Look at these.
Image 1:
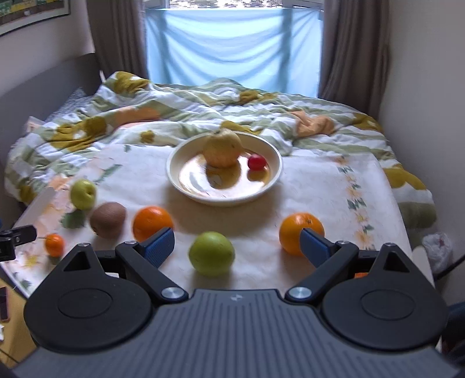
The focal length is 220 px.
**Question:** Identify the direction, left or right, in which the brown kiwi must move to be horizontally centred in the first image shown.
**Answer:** Right.

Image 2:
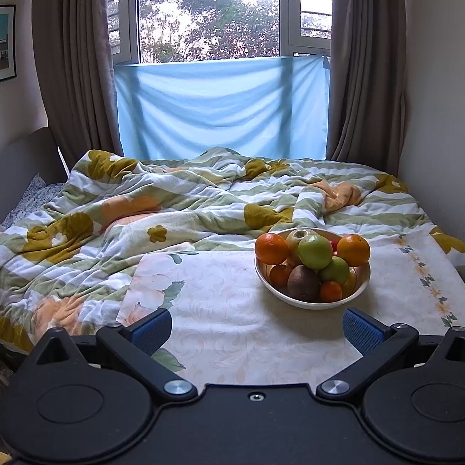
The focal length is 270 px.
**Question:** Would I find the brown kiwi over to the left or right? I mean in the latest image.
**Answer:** Right.

